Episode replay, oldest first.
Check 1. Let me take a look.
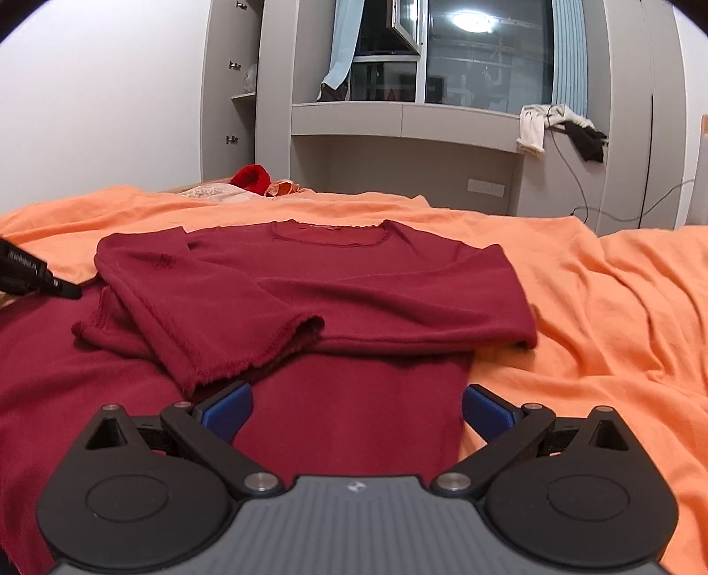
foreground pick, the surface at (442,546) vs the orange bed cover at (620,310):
The surface at (442,546)
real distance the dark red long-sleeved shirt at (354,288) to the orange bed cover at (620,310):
0.268 m
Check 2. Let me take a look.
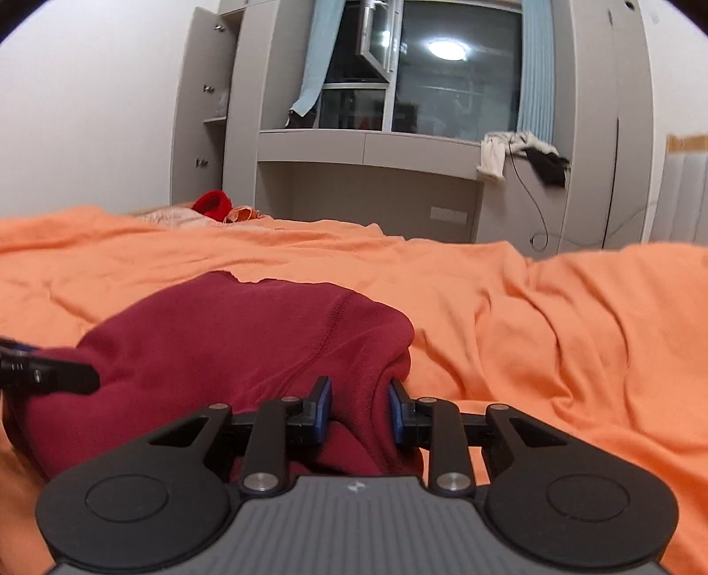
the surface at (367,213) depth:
2.317 m
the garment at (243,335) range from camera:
0.206 m
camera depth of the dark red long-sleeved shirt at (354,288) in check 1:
0.259 m
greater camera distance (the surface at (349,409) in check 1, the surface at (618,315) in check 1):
The surface at (618,315) in check 1
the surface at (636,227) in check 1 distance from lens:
1.300 m
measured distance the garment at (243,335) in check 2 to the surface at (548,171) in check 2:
1.776 m
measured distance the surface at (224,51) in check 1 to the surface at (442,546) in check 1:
2.605 m
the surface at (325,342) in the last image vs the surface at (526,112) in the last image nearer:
The surface at (325,342) in the last image
